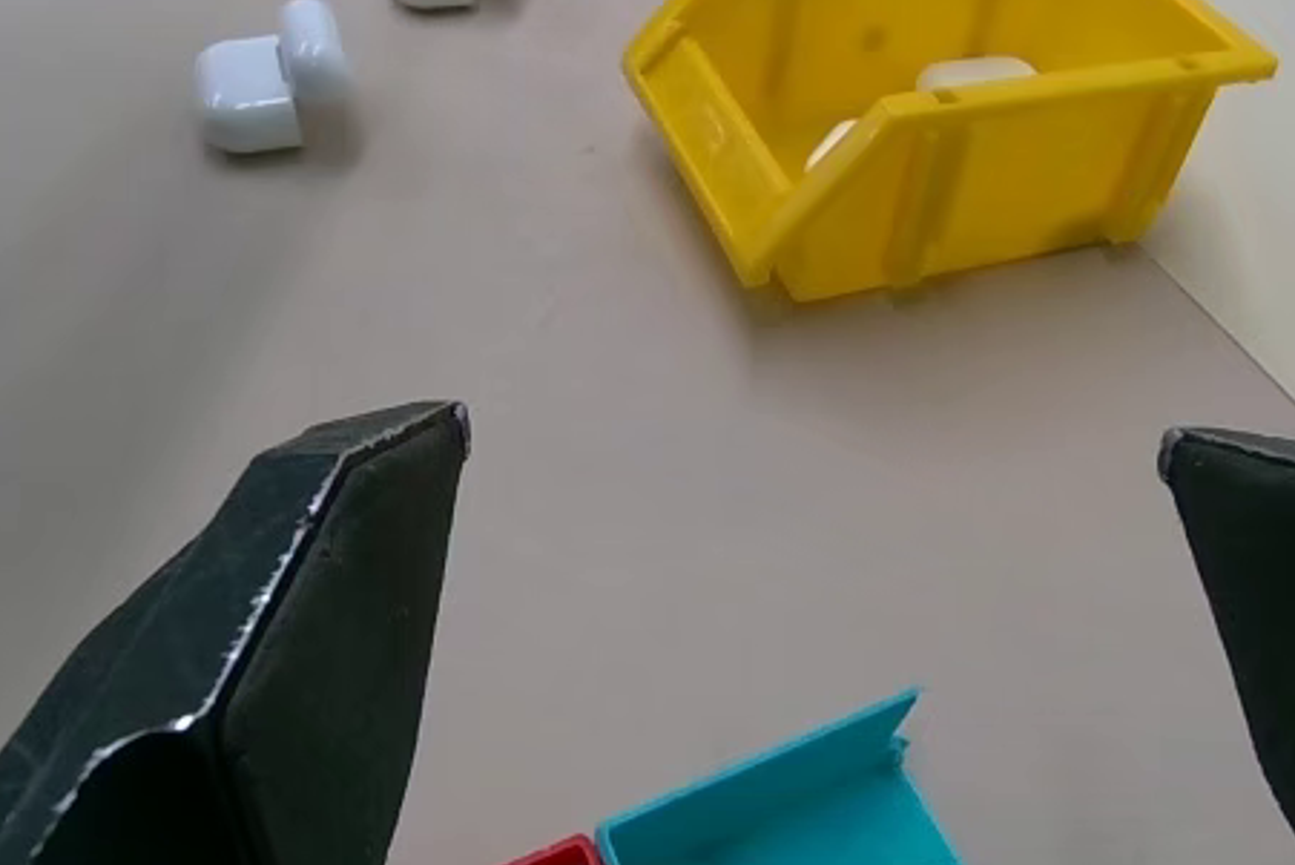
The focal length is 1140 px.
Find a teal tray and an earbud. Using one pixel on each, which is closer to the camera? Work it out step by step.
Teal tray: pixel (816, 817), depth ≈ 22.9 cm
Earbud: pixel (254, 84), depth ≈ 36.6 cm
Compare the depths: 22.9 < 36.6
Answer: teal tray
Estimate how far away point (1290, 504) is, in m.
0.08
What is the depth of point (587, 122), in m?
0.40
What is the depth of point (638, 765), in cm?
23.5
